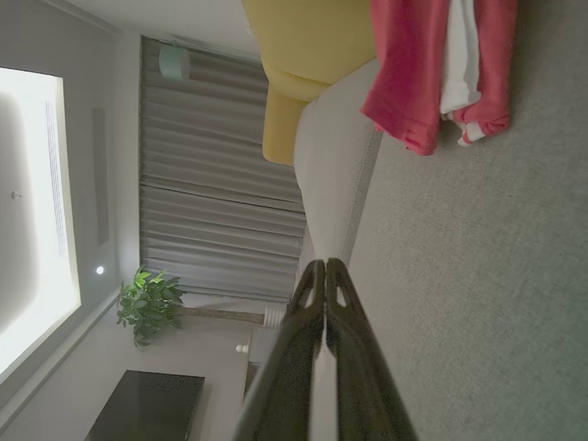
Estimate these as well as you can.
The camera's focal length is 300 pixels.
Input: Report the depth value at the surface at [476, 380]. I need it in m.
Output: The depth is 0.144 metres.
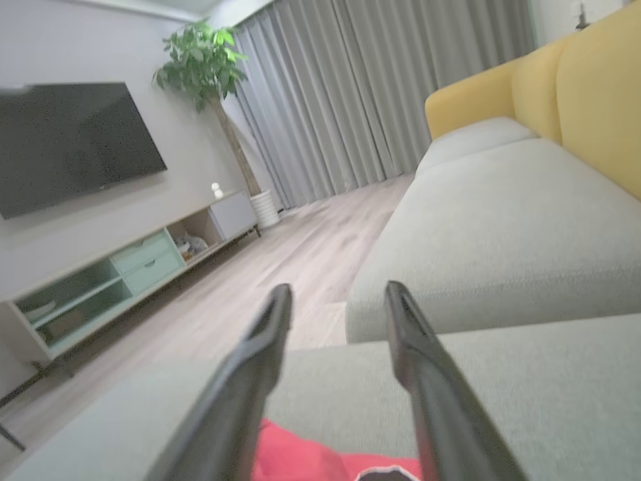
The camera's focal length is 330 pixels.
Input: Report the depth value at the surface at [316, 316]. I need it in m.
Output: The depth is 1.309 metres.
